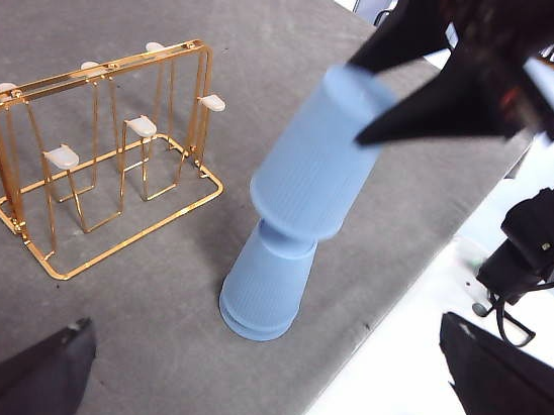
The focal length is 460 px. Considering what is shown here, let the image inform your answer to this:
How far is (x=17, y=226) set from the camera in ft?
1.541

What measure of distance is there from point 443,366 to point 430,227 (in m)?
0.209

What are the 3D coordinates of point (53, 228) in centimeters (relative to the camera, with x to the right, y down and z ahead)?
(-22.7, 2.2, 46.4)

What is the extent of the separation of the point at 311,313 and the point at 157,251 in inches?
7.35

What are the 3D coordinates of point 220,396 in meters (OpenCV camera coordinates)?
(-0.052, 0.177, 0.425)

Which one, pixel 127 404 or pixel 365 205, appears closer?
pixel 127 404

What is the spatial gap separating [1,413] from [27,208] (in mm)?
481

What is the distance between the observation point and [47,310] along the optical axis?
1.440 ft

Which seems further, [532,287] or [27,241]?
[532,287]

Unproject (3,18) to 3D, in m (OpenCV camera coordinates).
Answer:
(-0.433, -0.299, 0.729)

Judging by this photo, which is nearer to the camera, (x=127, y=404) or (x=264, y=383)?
(x=127, y=404)

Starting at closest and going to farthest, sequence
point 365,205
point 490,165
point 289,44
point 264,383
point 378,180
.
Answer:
point 264,383 → point 365,205 → point 378,180 → point 490,165 → point 289,44

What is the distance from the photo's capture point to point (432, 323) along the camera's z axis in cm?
54.3

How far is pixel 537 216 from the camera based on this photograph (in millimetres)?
512

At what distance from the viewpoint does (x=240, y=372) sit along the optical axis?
1.462ft

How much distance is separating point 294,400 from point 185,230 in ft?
0.745

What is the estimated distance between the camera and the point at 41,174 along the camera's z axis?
0.548 m

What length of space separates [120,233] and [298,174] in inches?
11.16

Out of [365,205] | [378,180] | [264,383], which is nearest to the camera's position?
[264,383]

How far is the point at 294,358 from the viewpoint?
0.469 meters

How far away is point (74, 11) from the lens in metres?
0.794

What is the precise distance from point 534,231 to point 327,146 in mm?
338

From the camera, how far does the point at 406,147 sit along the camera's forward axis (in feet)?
2.530
